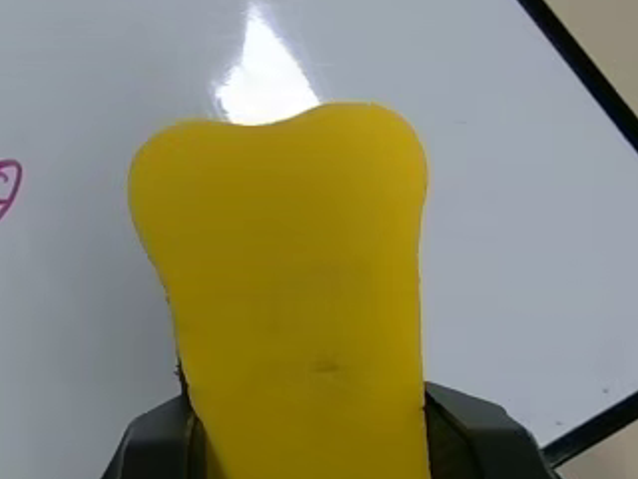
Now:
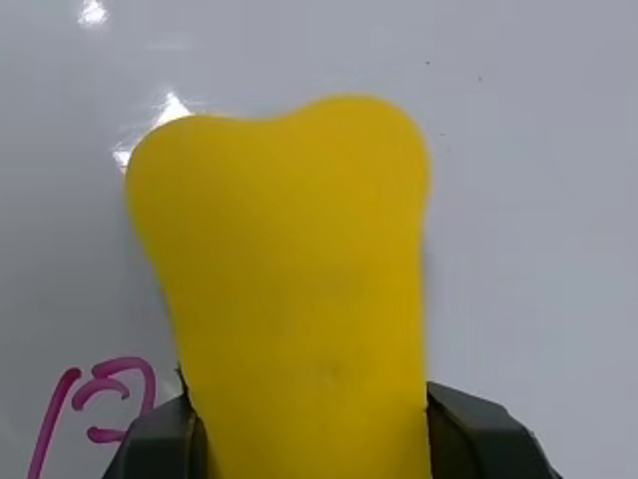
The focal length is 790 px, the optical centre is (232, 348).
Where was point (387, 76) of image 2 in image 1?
[173, 31]
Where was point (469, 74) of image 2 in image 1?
[220, 32]
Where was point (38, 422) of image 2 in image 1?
out of view
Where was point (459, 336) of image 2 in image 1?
hidden
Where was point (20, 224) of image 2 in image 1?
out of view
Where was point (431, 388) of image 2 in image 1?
on the gripper
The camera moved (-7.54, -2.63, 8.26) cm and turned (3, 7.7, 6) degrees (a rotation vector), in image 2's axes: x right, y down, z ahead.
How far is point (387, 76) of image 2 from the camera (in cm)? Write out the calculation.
Match in image 1: (173, 31)
Lens distortion: small
With the camera's turn undone = (173, 31) rotated by (-3, -7.7, -6) degrees = (36, 85)
Shift in x = 36 - 387 = -351 px
Pixels from centre = 36 - 232 = -196 px
Depth = (focal length · move right - pixels from centre · move ahead) / shift = (790 · (-7.54) - (-196) · 8.26) / (-351) = (-5956.6 - (-1618.96)) / (-351) = -4337.64 / (-351) = 12.4 cm
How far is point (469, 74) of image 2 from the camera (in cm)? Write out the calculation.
Match in image 1: (220, 32)
Lens distortion: small
With the camera's turn undone = (220, 32) rotated by (-3, -7.7, -6) degrees = (84, 84)
Shift in x = 84 - 469 = -385 px
Pixels from centre = 84 - 232 = -148 px
Depth = (focal length · move right - pixels from centre · move ahead) / shift = (790 · (-7.54) - (-148) · 8.26) / (-385) = (-5956.6 - (-1222.48)) / (-385) = -4734.12 / (-385) = 12.3 cm
